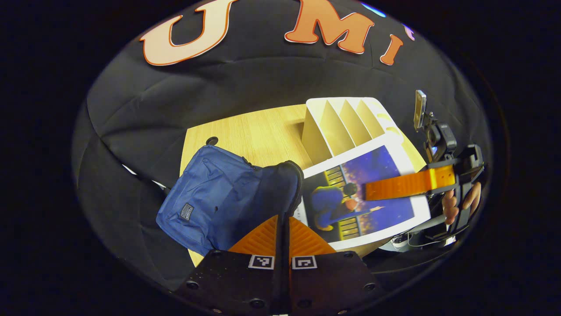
What's nearer the camera in this picture, point (233, 229) or the blue schoolbag at pixel (219, 197)? Answer: point (233, 229)
What distance separates the blue schoolbag at pixel (219, 197) from point (346, 121) in mm? Digits only. Answer: 526
Has point (230, 101) got more than 310 millimetres of space between it and the camera? Answer: Yes.
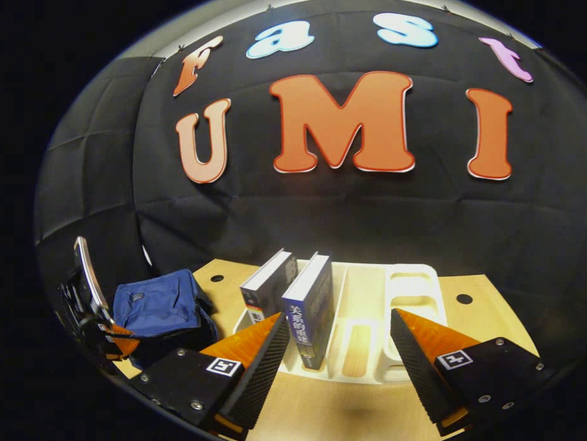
What's nearer the camera in this picture, point (208, 243) or the blue book at pixel (311, 303)? Answer: blue book at pixel (311, 303)
What distance separates point (456, 193) from the bookshelf at pixel (413, 285) in mm? Digits only. Answer: 316
Has the bookshelf at pixel (413, 285) got more than 700 millimetres of space between it and the camera? Answer: No.
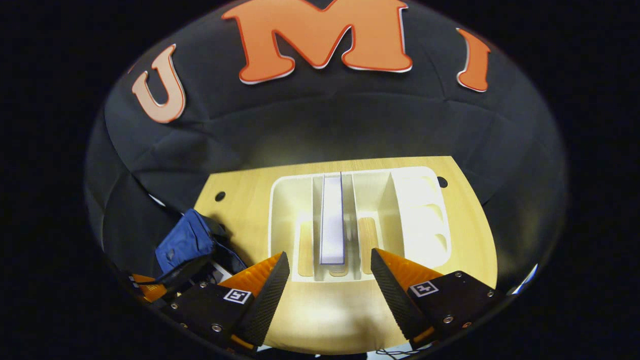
What's nearer the camera in this picture, point (303, 110) or the bookshelf at pixel (417, 216)? Answer: bookshelf at pixel (417, 216)
What distance separates point (303, 110) from the bookshelf at pixel (417, 216) in mm? Digits only. Answer: 351
Has point (238, 211) got more than 300 millimetres of space between it and the camera? Answer: Yes.
